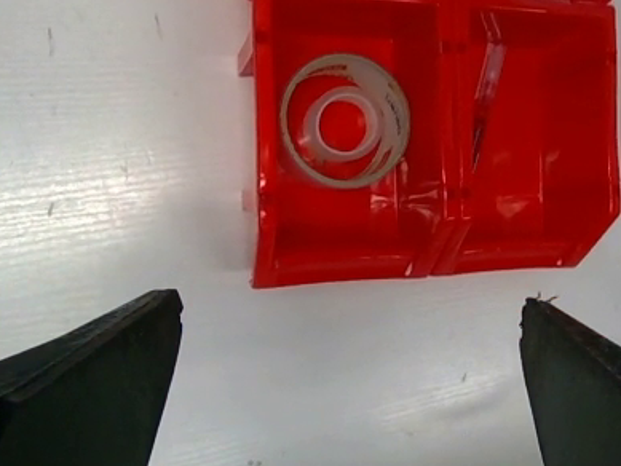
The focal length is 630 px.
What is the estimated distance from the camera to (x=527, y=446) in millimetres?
478

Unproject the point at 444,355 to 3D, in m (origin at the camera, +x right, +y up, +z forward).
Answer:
(0.100, -0.091, 0.460)

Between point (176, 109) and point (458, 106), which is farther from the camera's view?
point (176, 109)

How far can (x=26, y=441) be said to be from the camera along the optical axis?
0.089 metres

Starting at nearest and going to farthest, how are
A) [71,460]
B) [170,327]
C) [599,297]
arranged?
[71,460] → [170,327] → [599,297]

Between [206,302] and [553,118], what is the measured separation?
11.21 inches

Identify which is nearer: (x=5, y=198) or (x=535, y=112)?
(x=5, y=198)

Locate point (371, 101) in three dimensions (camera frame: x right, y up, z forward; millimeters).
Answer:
(42, 89, 423)

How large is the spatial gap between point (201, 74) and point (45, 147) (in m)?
0.106

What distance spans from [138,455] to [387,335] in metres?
0.335

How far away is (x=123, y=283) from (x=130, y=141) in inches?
3.54

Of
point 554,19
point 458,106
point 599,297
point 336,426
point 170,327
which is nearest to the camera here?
point 170,327

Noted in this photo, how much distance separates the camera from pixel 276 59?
1.341 feet

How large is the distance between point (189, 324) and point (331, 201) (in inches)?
4.91

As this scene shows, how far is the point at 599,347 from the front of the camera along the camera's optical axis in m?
0.102

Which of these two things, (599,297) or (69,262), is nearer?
(69,262)

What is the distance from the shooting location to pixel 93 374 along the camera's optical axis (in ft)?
0.357

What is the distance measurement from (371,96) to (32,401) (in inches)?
14.17

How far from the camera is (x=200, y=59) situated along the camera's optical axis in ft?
1.367

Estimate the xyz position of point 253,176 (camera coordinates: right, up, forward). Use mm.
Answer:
(-37, 38, 426)

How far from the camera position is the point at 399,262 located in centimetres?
40.6

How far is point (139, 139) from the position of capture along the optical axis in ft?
1.344

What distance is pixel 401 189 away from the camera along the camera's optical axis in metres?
0.436
